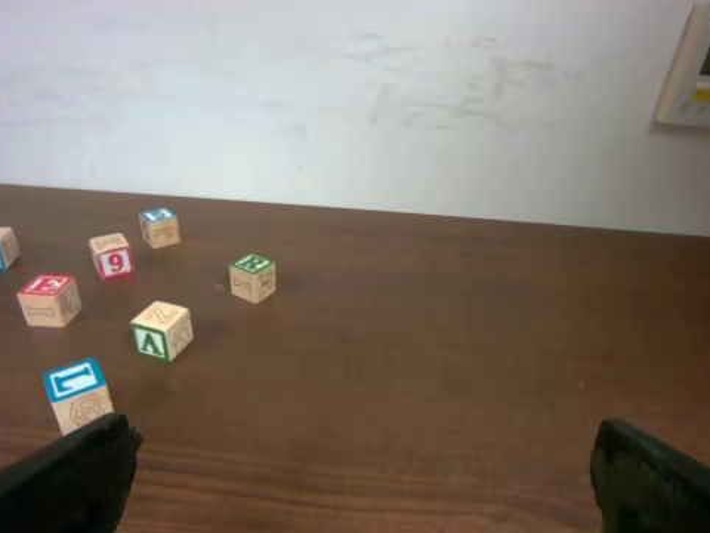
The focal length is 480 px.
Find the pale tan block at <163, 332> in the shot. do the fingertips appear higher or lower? lower
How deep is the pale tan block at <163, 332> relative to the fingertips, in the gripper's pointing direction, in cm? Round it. 22
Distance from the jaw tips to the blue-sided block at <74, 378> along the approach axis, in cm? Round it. 17
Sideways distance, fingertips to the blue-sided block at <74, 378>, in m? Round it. left: 0.18
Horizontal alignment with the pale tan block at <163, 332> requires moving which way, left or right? left
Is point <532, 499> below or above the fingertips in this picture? below
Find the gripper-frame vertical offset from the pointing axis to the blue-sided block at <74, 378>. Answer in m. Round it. down: 0.11
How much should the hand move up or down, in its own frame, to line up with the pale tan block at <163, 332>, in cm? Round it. down: 11
